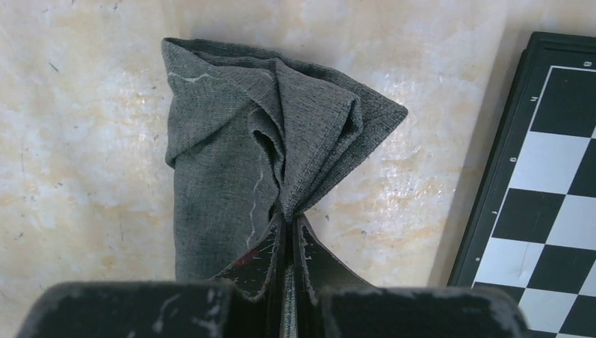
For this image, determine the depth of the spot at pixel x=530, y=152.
Along the camera's viewing axis, the spot at pixel x=530, y=152 is 19 centimetres out.
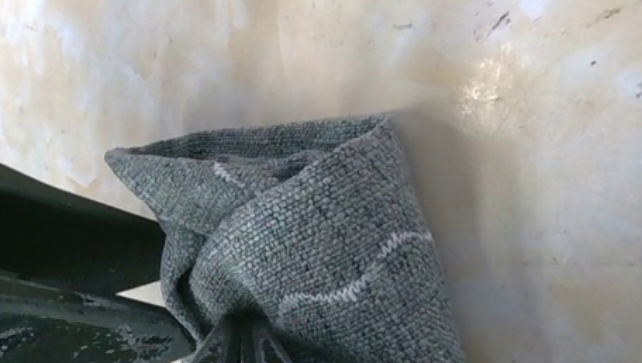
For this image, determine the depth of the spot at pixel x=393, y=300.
Along the camera's viewing axis, the spot at pixel x=393, y=300 is 11 centimetres out.
